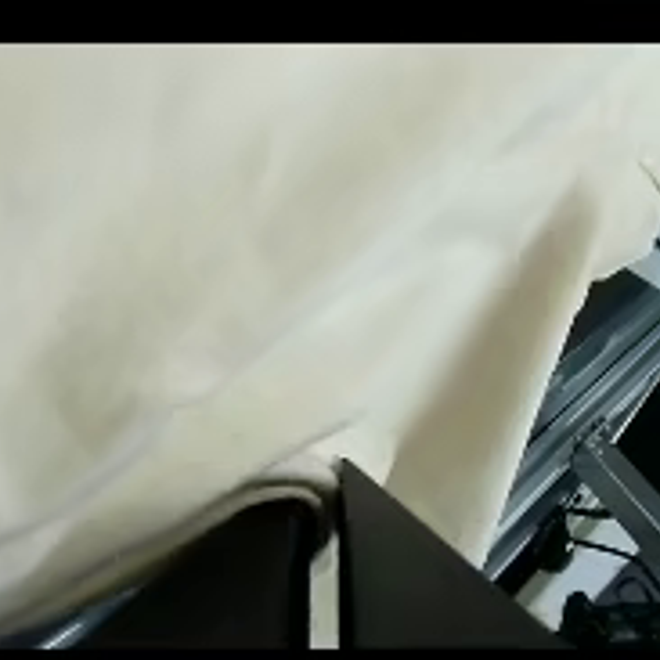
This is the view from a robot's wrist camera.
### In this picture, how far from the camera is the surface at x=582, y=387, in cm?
Its depth is about 48.3 centimeters.

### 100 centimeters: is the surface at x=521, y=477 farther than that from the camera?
No.

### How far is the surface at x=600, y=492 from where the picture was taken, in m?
Roughly 0.445 meters from the viewpoint.

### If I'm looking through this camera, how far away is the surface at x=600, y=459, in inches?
17.7 inches.

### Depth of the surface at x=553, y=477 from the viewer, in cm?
It's 44.4 centimeters away.

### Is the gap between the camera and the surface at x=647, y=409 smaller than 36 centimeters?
No.

